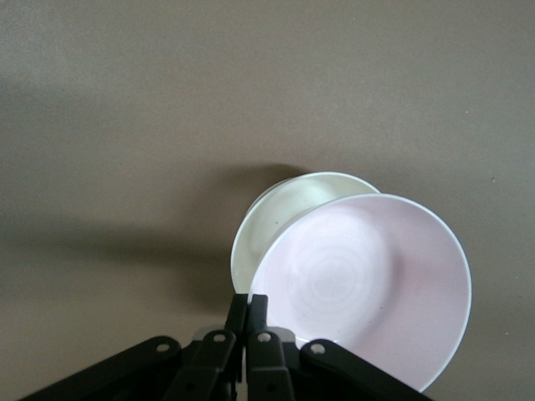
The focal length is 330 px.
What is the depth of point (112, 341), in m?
0.244
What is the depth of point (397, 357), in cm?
18.0
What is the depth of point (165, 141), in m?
0.216
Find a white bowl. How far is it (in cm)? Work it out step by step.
Pixel: (292, 196)
Endpoints: (230, 261), (344, 173)
Size in pixels = sqrt((344 - 230)**2 + (261 - 173)**2) = 144 px
True size ~ 10.5 cm
Depth = focal length * true size / size in pixels = 330 * 10.5 / 144 = 24.1 cm
